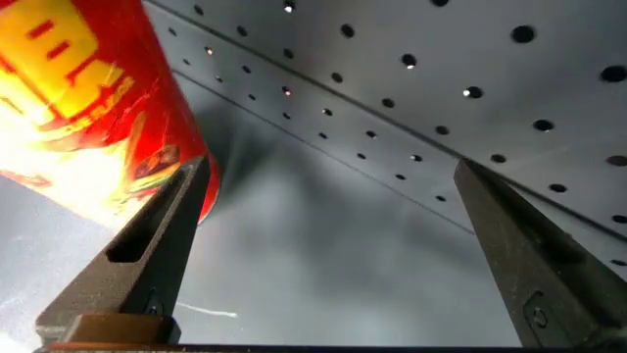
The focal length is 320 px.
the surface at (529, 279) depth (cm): 7.9
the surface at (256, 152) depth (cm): 21.7
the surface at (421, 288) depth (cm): 18.9
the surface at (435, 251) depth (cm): 19.8
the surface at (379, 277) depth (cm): 19.0
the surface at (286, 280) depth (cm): 18.5
